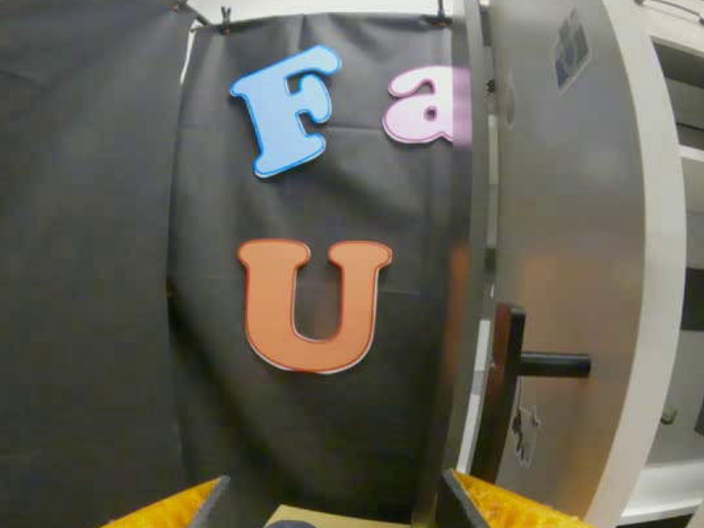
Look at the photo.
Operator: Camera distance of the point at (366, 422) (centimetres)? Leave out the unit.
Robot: 80.7
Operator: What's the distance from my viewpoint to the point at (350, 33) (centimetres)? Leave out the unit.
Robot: 92.6
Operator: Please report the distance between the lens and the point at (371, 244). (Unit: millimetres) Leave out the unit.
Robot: 828
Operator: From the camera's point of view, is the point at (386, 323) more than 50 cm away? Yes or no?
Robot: Yes.
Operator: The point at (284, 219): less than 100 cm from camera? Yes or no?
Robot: Yes.
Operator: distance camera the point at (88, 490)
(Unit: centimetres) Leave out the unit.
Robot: 57.7
